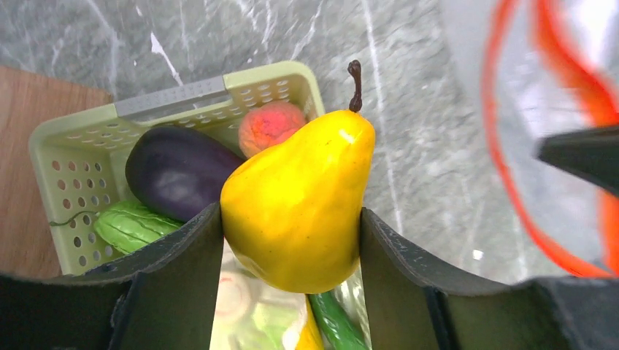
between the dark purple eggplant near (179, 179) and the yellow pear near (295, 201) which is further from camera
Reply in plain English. Of the dark purple eggplant near (179, 179) and the yellow pear near (295, 201), the one sitting further away is the dark purple eggplant.
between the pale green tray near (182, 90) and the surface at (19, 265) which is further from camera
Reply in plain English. Of the pale green tray near (182, 90) and the surface at (19, 265), the one sitting further away is the surface at (19, 265).
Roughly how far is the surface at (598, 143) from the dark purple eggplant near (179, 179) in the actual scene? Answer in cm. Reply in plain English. The segment joining the surface at (598, 143) and the dark purple eggplant near (179, 179) has a length of 24.5 cm.
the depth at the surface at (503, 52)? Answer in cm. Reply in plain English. From the lens, the surface at (503, 52) is about 32.8 cm away.
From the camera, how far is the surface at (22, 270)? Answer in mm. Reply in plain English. Looking through the camera, the surface at (22, 270) is about 284 mm away.
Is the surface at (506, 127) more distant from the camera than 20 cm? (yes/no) Yes.
